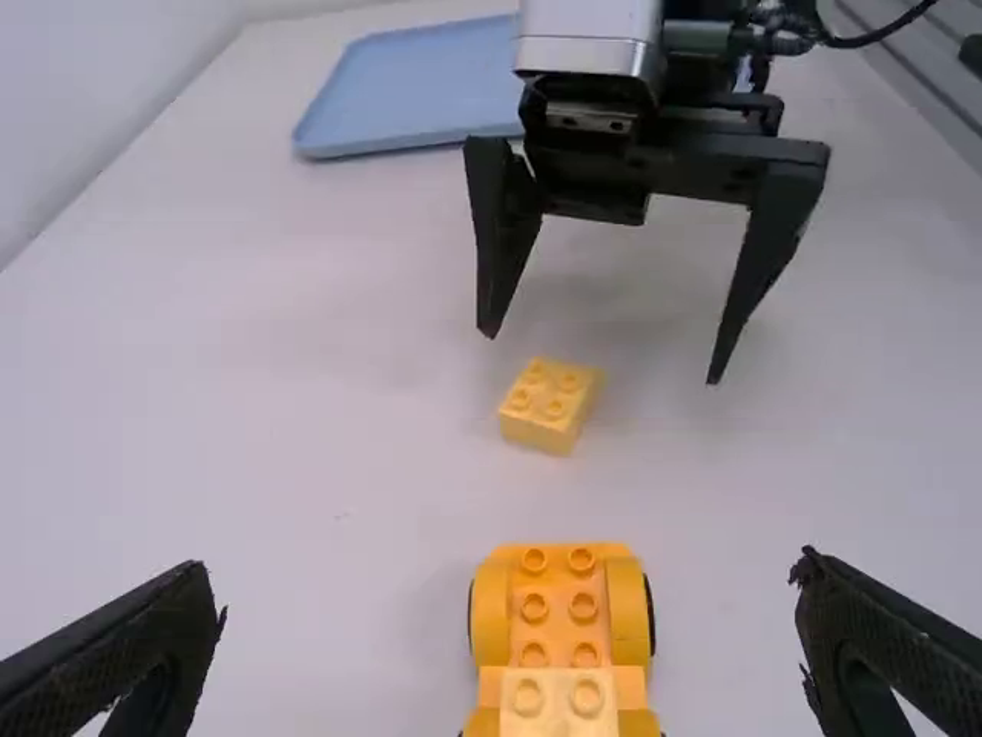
Measured at the fingertips, my distance to the car is 4.3 in.
The off-center distance of the loose block from the gripper centerline is 0.8 in right.
The distance between the lens and the loose block is 10.1 in.
